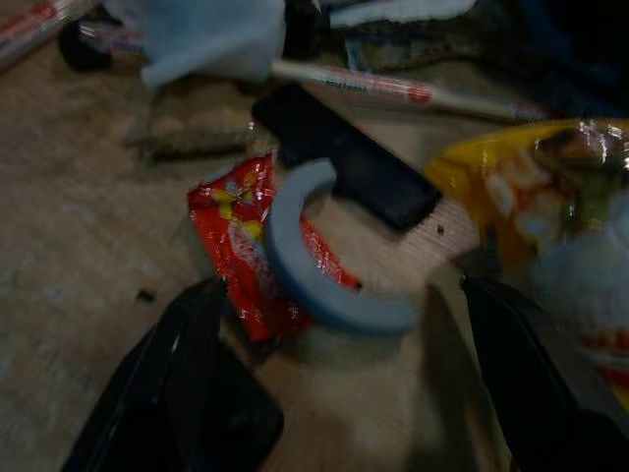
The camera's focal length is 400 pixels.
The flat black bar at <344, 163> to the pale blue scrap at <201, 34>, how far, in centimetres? Roughly 8.9 centimeters.
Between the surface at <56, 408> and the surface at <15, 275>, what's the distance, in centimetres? Roughly 5.4 centimeters.
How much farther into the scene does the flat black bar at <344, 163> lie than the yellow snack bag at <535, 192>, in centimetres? Roughly 5.8 centimeters.
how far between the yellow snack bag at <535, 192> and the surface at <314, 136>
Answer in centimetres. Roughly 10.2 centimeters.
